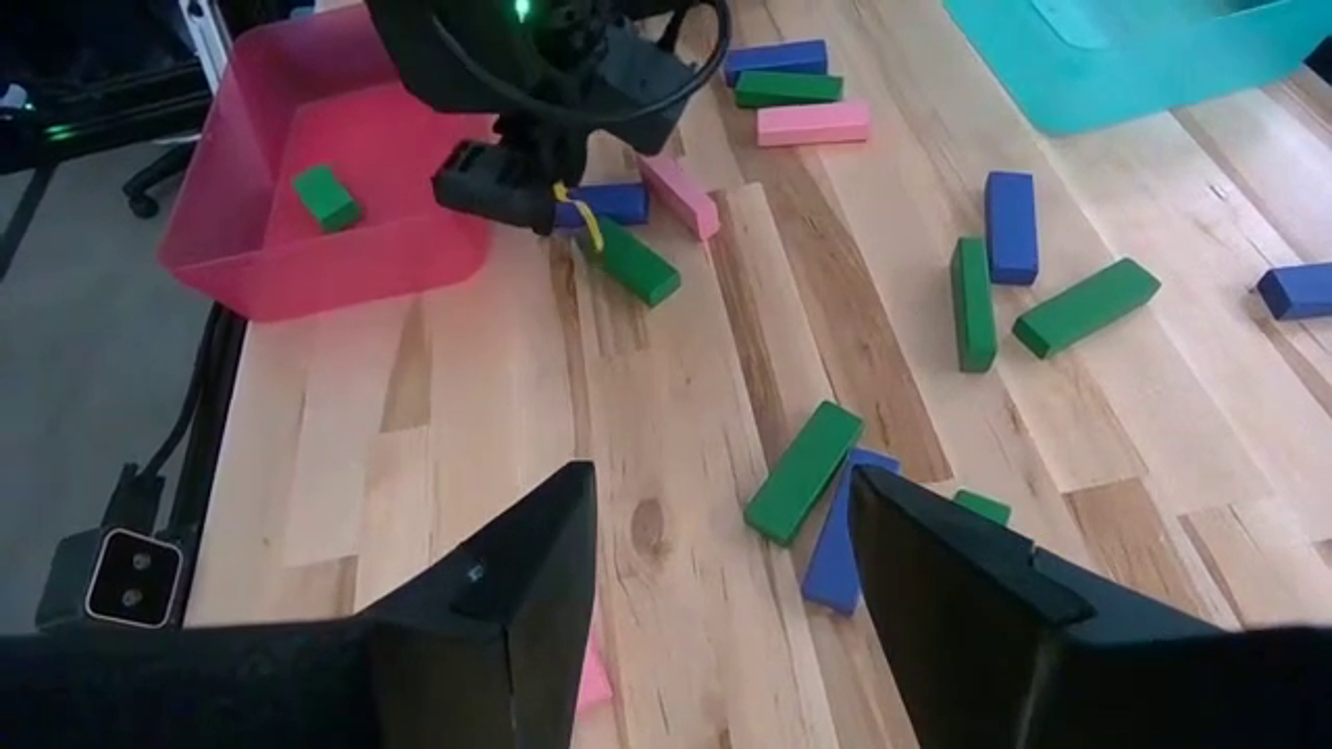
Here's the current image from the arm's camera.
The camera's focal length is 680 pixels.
1. To stack the green block at (779, 508) on top of the blue block at (1010, 188), which way across the picture must the green block at (779, 508) be moved, left or right?
A: right
B: left
A
2. Which is nearer to bumping into the bottom border of the picture: the green block at (779, 508) or the blue block at (1010, 188)?
A: the blue block
B: the green block
B
